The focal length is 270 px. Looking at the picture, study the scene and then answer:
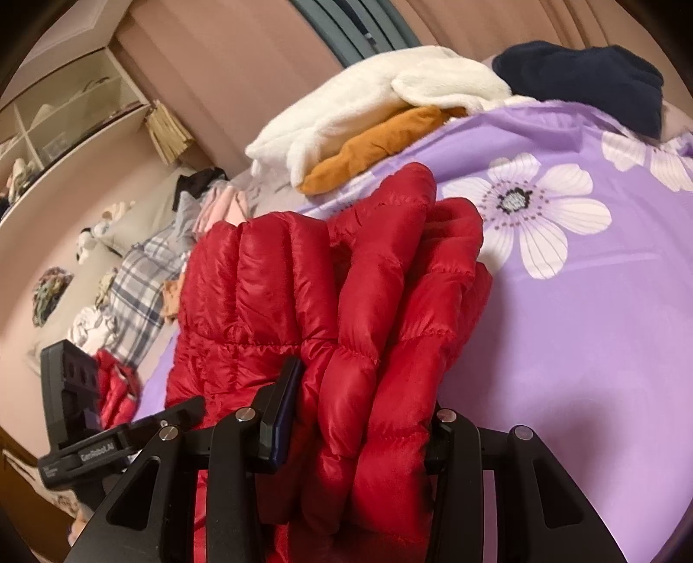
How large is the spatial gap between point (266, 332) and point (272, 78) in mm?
1382

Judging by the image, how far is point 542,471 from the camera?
48 millimetres

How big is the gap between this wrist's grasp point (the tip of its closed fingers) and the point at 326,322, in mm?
29

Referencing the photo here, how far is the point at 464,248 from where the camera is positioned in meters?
0.11

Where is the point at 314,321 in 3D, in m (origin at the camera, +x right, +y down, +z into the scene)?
(-0.014, 0.011, 0.121)

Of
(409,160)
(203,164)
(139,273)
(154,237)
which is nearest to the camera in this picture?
(409,160)

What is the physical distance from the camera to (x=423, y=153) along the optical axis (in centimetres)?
36.2

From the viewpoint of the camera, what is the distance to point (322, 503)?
0.249 feet

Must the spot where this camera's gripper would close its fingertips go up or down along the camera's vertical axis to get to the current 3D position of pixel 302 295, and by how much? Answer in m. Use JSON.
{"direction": "up", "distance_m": 0.037}

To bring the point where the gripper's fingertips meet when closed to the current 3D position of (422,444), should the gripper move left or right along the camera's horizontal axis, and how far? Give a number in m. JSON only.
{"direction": "right", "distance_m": 0.021}

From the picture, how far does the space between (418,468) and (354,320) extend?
0.176 ft

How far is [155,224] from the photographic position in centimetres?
105.5

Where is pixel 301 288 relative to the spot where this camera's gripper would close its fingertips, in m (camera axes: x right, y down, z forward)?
(-0.023, -0.041, 0.000)

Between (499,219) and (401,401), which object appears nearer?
(401,401)

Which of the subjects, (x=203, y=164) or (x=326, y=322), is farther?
(x=203, y=164)

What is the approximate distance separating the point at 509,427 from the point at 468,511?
0.13 meters

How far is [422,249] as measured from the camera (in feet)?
0.39

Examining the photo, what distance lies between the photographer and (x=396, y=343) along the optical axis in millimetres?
95

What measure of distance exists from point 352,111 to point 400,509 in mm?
512

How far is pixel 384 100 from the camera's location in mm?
371

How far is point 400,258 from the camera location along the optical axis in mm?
102

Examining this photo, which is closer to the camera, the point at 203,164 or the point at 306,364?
the point at 306,364

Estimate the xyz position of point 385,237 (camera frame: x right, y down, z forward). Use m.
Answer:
(0.016, -0.025, 0.107)

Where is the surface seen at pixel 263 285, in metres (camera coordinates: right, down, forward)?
(-0.040, -0.006, 0.125)

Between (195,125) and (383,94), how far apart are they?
1.46 m

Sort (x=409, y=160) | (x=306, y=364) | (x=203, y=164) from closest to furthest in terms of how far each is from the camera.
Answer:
1. (x=306, y=364)
2. (x=409, y=160)
3. (x=203, y=164)

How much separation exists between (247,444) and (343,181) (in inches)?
18.04
